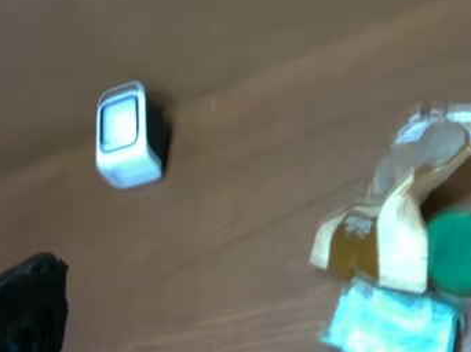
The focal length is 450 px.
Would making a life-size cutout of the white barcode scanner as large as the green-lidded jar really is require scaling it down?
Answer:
Yes.
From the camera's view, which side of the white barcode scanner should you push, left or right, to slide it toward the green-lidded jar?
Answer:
Left.
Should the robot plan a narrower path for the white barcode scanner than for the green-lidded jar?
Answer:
No.
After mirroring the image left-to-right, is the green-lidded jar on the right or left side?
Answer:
Left.
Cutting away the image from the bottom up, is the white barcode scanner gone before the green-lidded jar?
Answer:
No.
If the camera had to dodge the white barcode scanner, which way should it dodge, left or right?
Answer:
Right.
